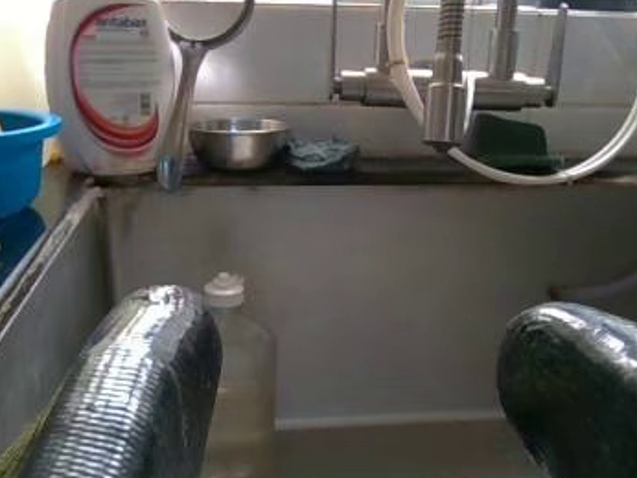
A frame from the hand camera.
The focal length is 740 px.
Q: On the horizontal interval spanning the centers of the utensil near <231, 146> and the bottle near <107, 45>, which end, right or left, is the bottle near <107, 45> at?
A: left
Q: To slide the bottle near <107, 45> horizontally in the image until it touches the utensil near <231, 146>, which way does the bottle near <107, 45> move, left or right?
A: right
